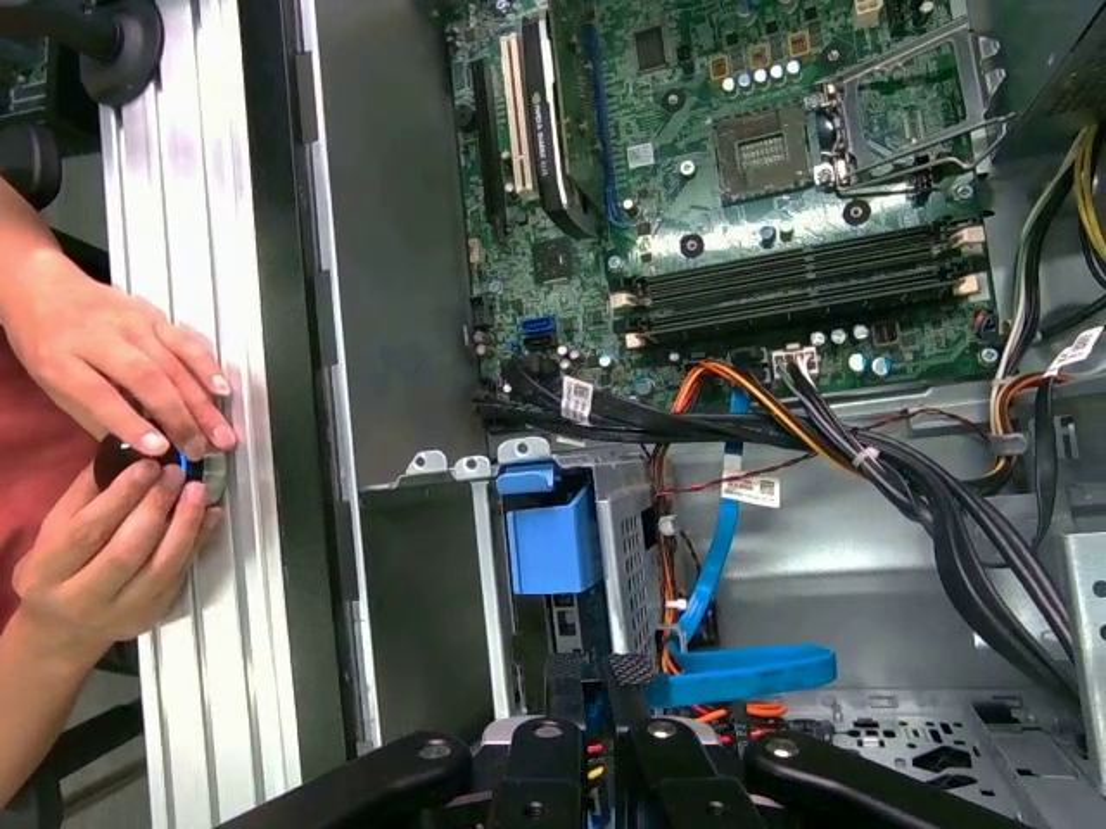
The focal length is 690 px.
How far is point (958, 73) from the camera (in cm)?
29.6
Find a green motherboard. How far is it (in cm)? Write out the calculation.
Position in the image: (666, 232)
Edges: (466, 210), (971, 171)
Span in pixels = sqrt((971 - 466)**2 + (210 - 171)**2) = 507 px
True span ~ 24.4 cm
Distance from the camera = focal length * true span / span in pixels = 690 * 24.4 / 507 = 33.2 cm
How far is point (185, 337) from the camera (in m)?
0.444
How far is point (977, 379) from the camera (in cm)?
30.0
